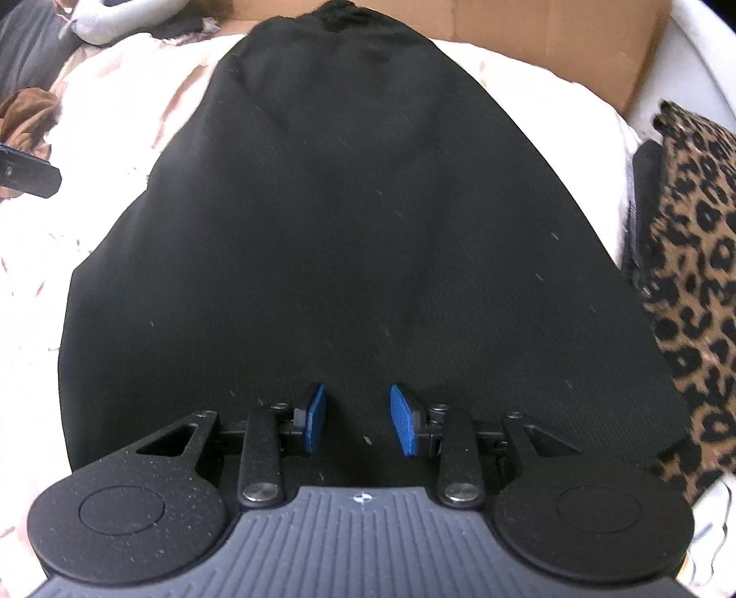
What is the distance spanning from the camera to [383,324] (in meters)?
0.168

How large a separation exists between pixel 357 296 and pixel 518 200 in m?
0.115

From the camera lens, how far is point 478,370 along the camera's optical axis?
0.154 m

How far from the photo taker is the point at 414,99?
0.760 feet

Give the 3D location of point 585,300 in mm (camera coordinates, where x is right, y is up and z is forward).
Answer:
(118, 7, 156)

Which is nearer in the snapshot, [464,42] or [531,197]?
[531,197]

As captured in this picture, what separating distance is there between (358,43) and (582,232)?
0.280m

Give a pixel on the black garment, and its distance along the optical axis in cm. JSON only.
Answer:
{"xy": [359, 221], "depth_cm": 19.0}

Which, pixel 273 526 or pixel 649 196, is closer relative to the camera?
pixel 273 526

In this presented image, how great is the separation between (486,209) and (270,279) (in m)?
0.130

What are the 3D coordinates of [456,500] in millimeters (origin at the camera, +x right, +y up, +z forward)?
(16, -34, 54)

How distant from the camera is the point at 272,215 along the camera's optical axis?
196 mm

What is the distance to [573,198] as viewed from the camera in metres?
0.182

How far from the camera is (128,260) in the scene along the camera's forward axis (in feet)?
0.606

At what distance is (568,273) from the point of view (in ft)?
0.538

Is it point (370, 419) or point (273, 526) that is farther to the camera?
point (370, 419)

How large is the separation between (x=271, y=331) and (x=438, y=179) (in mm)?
135

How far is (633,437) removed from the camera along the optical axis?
12.1 cm
